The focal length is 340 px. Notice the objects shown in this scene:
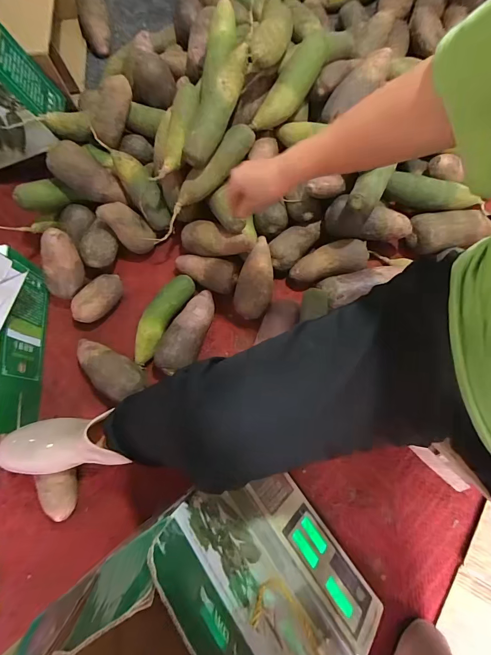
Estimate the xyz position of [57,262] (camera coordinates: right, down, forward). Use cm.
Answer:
(-36.0, -12.4, 64.8)

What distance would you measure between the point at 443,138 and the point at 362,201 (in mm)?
242

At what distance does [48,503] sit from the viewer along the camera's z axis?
576mm

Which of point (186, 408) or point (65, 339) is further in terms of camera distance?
point (65, 339)

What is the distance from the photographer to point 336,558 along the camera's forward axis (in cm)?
56.7

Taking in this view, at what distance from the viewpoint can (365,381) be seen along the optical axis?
30.0 centimetres

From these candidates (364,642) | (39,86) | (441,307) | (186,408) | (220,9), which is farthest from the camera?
(39,86)

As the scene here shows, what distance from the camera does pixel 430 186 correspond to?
64.2 cm

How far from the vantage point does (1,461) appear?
0.530 meters

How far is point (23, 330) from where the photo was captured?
0.641 metres

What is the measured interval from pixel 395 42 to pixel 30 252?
1.001 meters

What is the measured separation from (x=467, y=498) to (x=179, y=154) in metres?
0.803

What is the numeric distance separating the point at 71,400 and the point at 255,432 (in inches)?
20.40

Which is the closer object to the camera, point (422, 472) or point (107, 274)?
point (422, 472)

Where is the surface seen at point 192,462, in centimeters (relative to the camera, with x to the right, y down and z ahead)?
(-4.1, 10.5, 26.2)

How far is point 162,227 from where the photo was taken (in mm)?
719

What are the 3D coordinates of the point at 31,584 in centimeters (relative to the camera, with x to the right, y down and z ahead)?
(-37.5, 45.1, 59.3)

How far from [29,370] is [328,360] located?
1.996 ft

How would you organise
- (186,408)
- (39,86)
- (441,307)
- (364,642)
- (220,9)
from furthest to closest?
(39,86) → (220,9) → (364,642) → (441,307) → (186,408)

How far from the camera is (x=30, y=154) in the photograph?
732 mm

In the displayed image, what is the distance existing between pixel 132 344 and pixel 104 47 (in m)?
0.795

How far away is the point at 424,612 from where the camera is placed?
1.860 feet

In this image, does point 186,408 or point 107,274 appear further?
point 107,274
